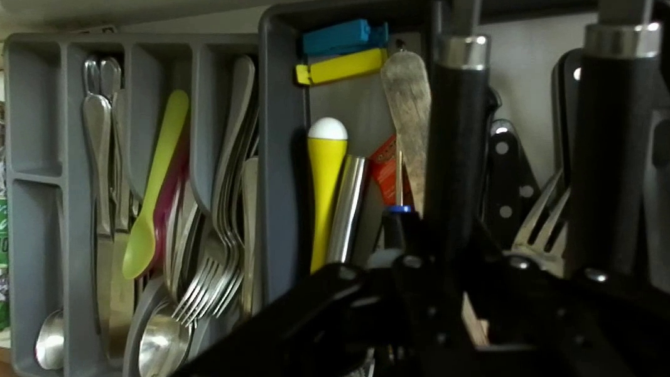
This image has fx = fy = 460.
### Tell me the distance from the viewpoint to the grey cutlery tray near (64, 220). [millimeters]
399 mm

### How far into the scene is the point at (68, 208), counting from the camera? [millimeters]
398 mm

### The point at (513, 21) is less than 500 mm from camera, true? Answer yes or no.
yes

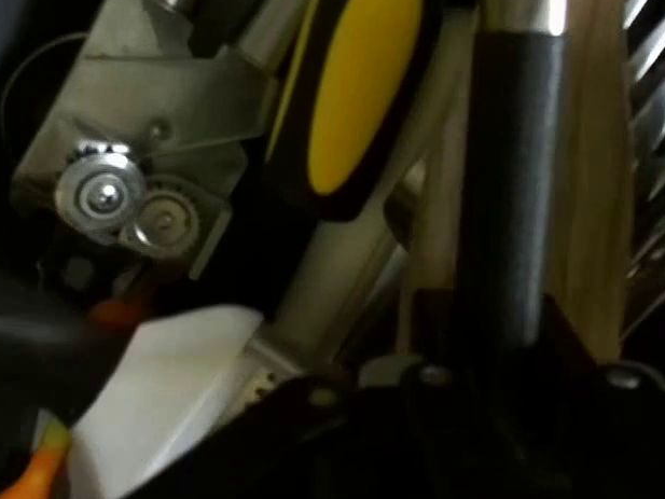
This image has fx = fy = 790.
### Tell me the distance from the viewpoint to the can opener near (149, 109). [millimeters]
186 mm

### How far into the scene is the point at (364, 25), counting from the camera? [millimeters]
157 mm

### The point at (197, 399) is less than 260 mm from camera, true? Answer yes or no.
yes

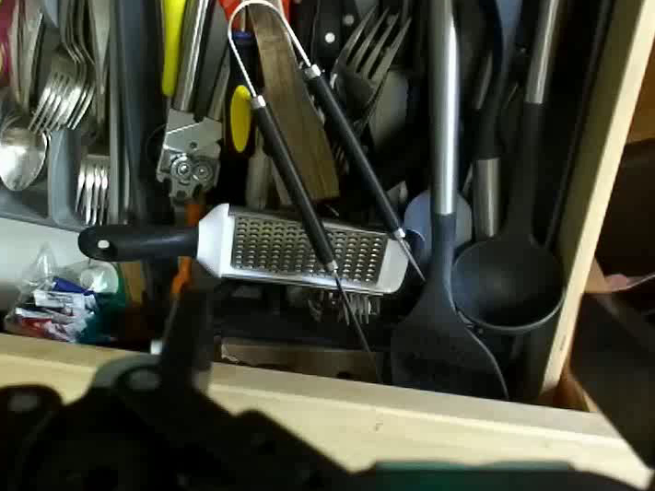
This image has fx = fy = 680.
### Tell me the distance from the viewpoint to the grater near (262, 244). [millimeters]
543 mm

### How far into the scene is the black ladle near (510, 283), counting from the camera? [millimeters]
537 mm

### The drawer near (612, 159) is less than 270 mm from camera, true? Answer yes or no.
no

